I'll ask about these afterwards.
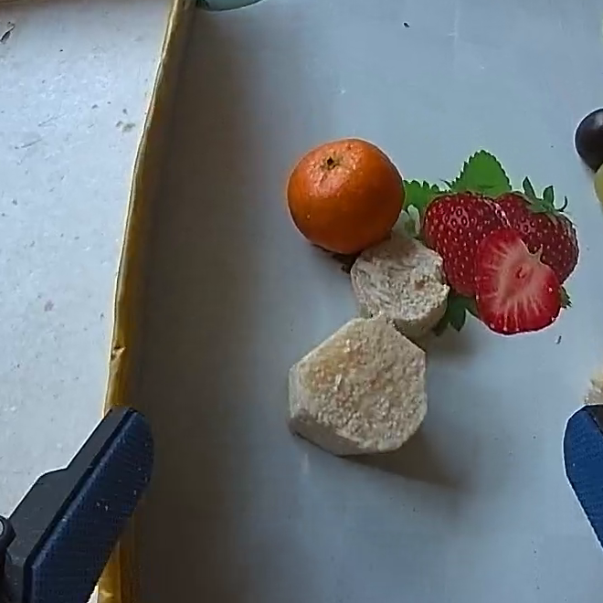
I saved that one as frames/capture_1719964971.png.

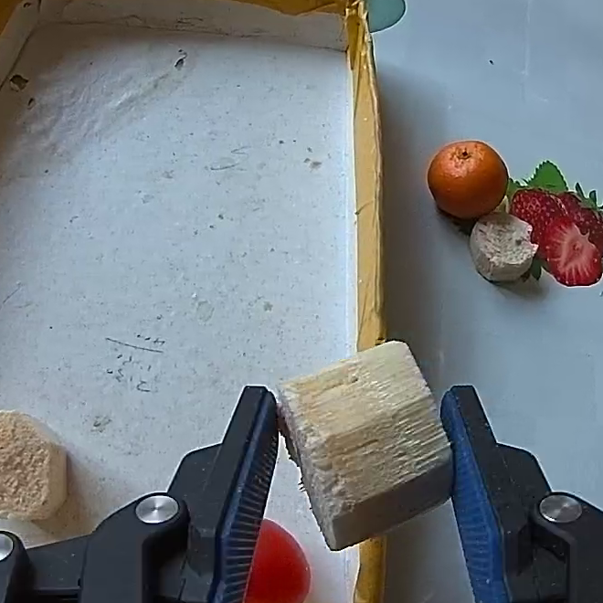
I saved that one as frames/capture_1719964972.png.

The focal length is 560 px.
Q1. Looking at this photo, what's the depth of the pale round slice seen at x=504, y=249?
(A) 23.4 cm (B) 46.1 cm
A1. (A) 23.4 cm

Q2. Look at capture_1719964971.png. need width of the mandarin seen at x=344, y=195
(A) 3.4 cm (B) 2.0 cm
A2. (A) 3.4 cm

